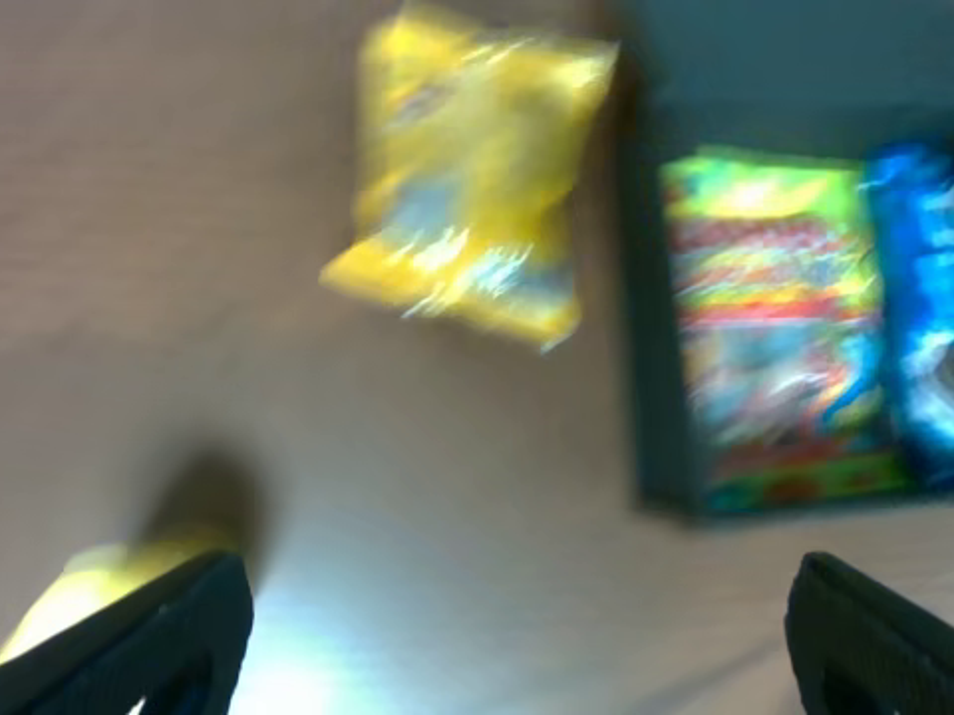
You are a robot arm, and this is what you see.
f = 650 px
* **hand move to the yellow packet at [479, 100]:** left: 0.017 meters, up: 0.047 meters, forward: 0.261 meters
